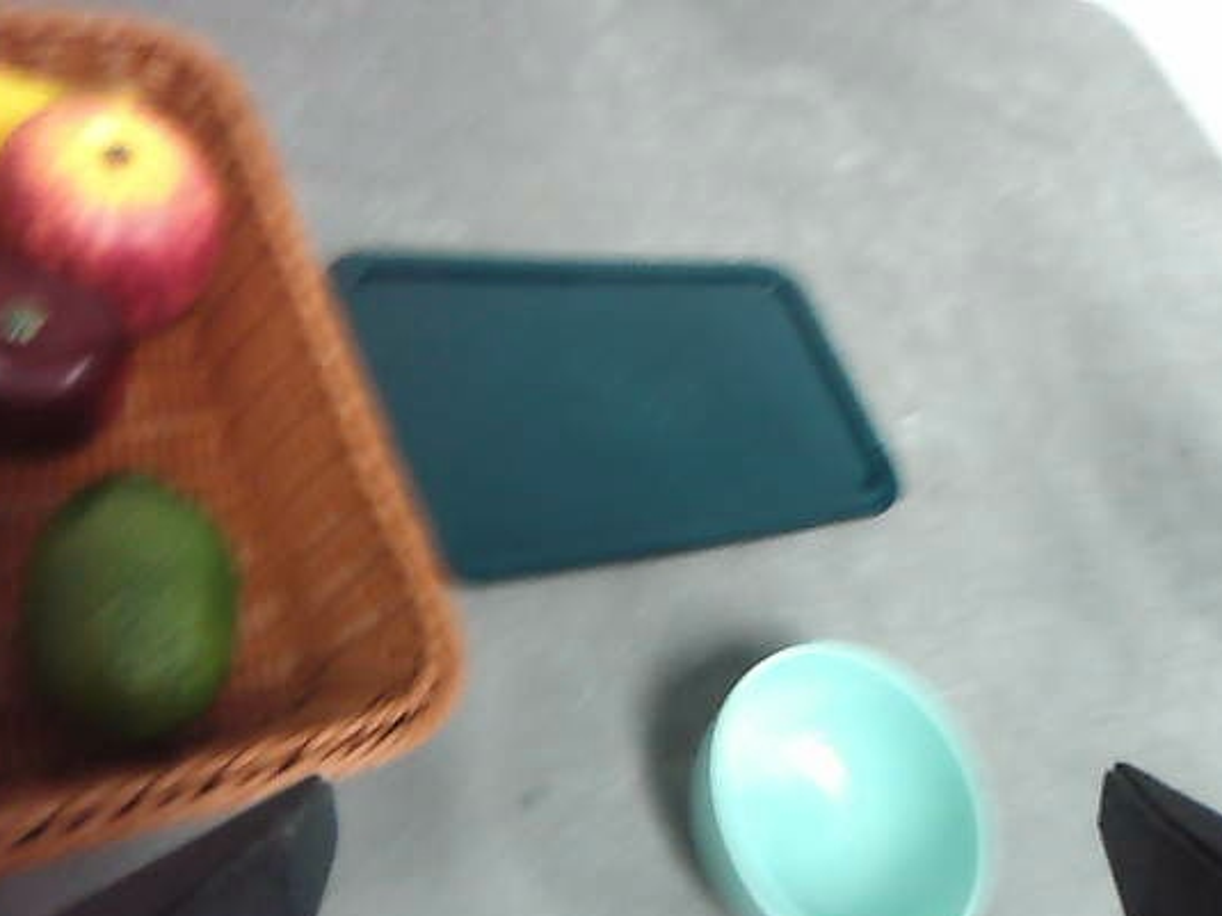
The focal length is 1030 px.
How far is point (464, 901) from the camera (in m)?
0.35
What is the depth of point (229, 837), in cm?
10.5
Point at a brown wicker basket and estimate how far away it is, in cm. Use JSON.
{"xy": [352, 492], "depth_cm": 34.0}
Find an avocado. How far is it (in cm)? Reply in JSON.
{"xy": [131, 606], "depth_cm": 28.8}
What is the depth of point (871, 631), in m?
0.50
